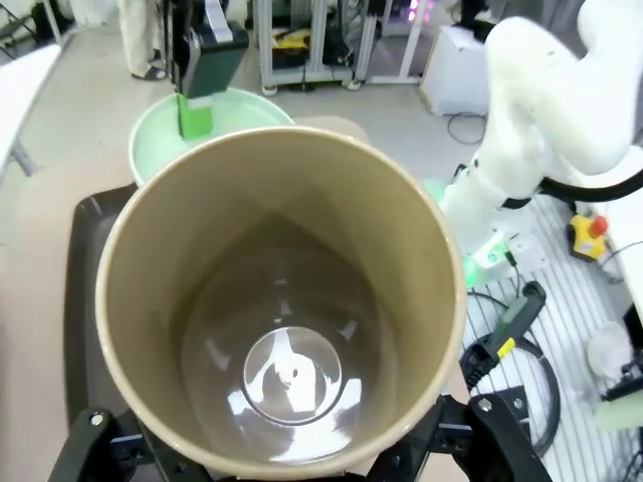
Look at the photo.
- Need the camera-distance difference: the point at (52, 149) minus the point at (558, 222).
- Approx. 94.3 cm
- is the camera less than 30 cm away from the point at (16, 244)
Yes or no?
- No
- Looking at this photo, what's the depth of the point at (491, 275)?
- Approx. 61.0 cm
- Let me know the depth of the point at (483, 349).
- Approx. 50.6 cm
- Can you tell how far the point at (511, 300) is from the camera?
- Approx. 59.9 cm
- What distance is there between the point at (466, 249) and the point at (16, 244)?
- Approx. 74.6 cm
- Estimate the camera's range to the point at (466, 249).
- Approx. 61.2 cm
